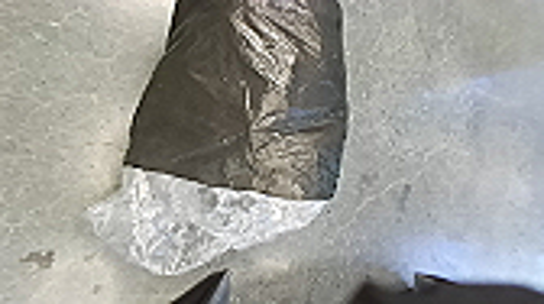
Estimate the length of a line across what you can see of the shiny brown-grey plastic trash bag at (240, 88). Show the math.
Physical span: about 26.0 cm
Edge pixels: (152, 75), (344, 104)
Apparent span = sqrt((344 - 152)^2 + (104 - 75)^2) = 194 px
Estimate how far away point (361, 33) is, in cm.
71.1
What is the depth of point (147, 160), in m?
0.39
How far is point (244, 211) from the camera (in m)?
0.39
